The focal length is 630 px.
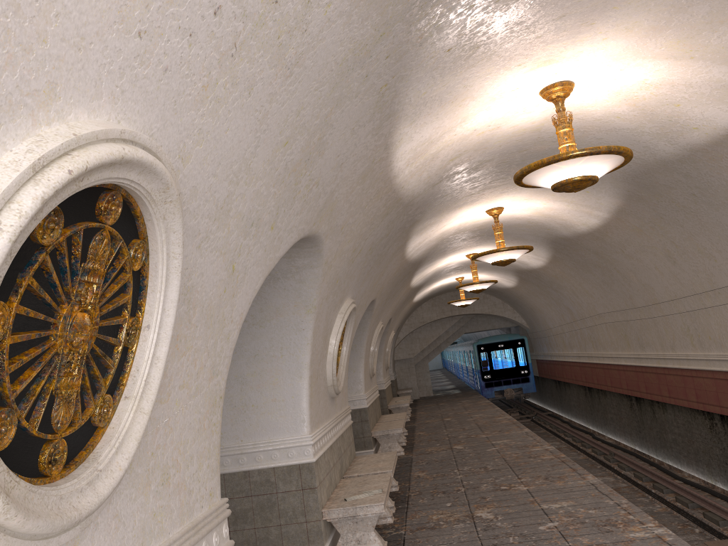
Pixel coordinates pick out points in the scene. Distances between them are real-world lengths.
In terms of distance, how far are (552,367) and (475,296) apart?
13.6 feet

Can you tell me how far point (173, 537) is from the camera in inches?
107

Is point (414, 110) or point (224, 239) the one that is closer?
point (224, 239)

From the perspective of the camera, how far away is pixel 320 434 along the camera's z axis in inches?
258

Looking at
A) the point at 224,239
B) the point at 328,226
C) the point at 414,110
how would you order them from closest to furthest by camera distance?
1. the point at 224,239
2. the point at 414,110
3. the point at 328,226

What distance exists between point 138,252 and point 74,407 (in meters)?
0.55

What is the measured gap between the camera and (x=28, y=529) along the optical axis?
161 cm

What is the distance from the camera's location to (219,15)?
2.08m

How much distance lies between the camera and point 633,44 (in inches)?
193

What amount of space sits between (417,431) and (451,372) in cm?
3427

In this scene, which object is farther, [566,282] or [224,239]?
[566,282]

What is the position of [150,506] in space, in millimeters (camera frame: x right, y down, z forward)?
(-859, 939, 2535)

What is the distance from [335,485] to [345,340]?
1.90 metres

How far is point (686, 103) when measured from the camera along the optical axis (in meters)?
5.79

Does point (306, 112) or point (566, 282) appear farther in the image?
point (566, 282)

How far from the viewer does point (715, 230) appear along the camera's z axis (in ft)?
25.9

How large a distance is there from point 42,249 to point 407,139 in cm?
386

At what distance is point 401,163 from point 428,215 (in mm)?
3223

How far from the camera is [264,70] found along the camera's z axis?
2571mm

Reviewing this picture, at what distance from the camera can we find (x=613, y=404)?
15679mm

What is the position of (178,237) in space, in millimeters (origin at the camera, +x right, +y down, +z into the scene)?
(-674, -130, 2286)

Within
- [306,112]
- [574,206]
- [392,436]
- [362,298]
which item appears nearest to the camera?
[306,112]

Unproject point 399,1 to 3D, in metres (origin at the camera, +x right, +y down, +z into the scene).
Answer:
(0.18, -1.36, 3.15)
